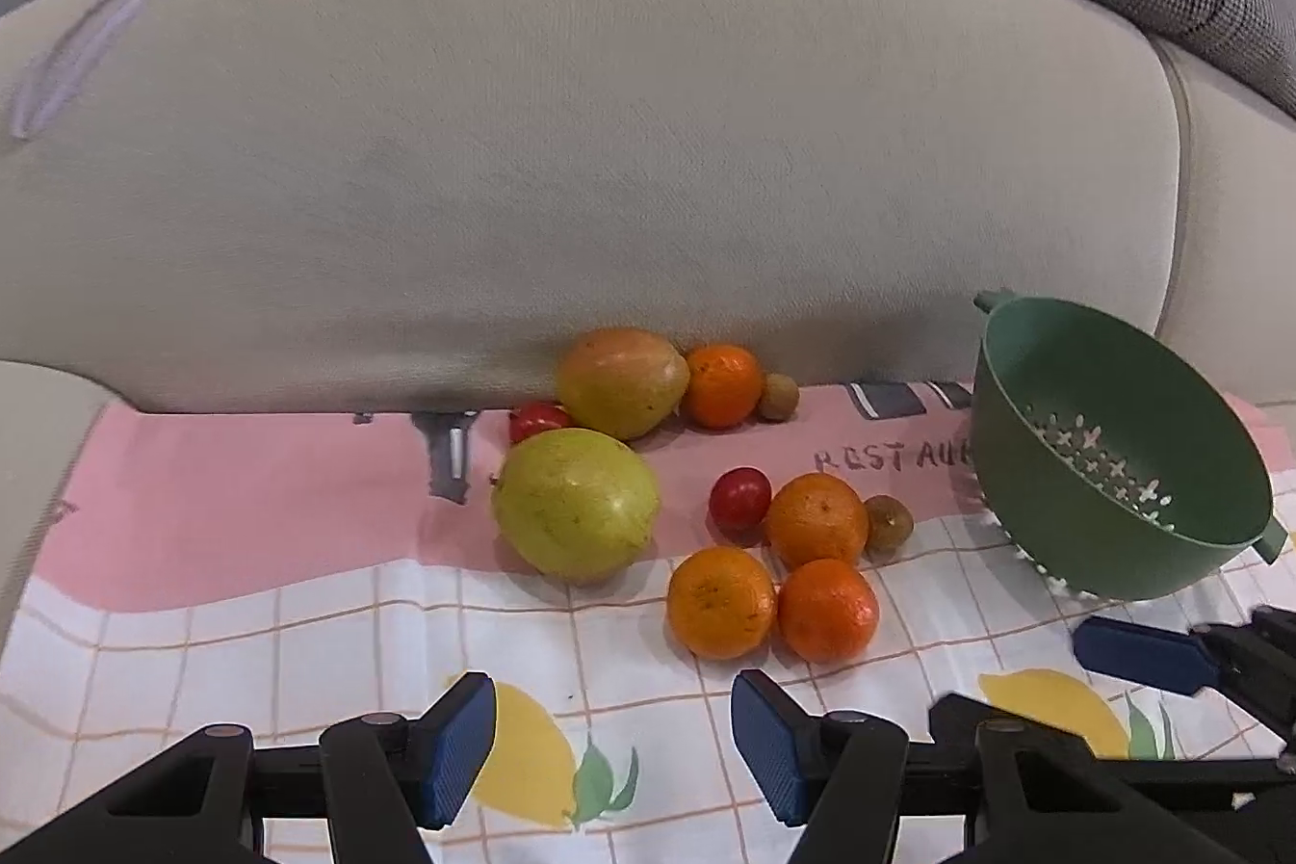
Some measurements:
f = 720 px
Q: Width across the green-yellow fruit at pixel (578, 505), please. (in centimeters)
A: Approximately 6.5 centimeters.
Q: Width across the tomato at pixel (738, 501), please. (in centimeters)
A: Approximately 2.8 centimeters.
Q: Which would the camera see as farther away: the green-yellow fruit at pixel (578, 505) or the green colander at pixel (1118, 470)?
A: The green colander.
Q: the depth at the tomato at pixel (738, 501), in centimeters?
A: Approximately 31.4 centimeters.
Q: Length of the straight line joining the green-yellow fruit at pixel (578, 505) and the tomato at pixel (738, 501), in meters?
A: Approximately 0.079 meters.
